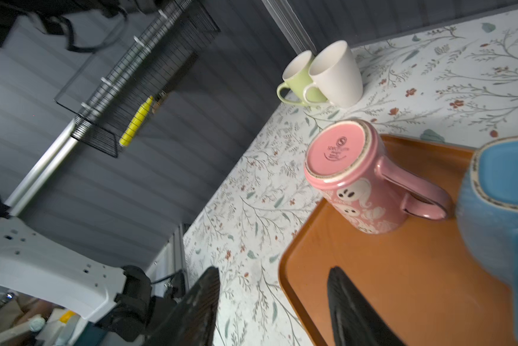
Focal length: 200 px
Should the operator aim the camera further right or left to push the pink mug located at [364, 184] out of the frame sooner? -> Left
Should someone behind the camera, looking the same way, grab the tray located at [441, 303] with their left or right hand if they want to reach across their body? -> Left
